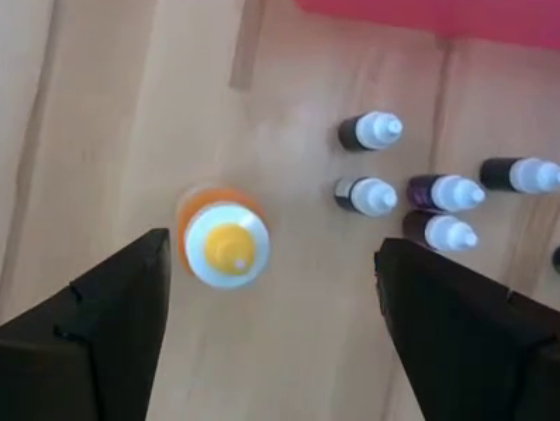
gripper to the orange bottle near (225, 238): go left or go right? left
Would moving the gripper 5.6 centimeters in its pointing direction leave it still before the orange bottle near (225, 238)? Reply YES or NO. NO
